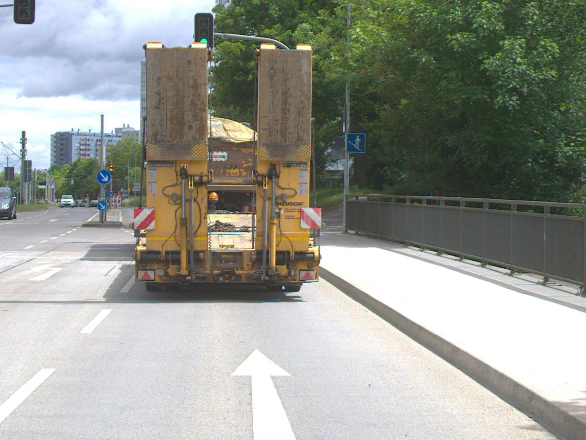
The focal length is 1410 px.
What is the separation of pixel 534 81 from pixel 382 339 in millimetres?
20216

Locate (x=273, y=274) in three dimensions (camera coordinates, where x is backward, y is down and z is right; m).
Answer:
(-18.87, 0.73, -0.27)

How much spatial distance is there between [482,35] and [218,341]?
20.8 m

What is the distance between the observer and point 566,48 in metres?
33.5

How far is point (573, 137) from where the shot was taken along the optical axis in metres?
36.1

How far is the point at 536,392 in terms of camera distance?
9.82m

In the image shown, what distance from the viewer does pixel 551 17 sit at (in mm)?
34497

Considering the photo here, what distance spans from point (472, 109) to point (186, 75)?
17060mm

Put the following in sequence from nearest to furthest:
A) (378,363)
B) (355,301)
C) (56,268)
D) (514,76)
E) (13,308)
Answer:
(378,363) → (13,308) → (355,301) → (56,268) → (514,76)

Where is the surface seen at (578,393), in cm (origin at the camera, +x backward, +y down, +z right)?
(-982, 120, 198)

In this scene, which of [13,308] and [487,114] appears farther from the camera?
[487,114]

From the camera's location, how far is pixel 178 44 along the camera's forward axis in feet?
60.4

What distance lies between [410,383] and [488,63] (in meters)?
24.6

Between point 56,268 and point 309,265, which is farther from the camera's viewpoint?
point 56,268

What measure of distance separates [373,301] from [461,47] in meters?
18.4

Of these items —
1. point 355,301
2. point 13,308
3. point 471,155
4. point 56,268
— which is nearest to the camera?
point 13,308

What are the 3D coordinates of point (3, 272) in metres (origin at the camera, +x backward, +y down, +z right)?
(-25.55, 0.95, -5.29)

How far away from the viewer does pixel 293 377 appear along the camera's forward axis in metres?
11.6

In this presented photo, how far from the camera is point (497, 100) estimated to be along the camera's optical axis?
34.5m

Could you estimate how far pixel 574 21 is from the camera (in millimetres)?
35482

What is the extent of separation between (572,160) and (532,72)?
3.13 metres

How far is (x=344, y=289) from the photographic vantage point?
21.9 metres

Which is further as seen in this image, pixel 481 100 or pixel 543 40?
pixel 543 40
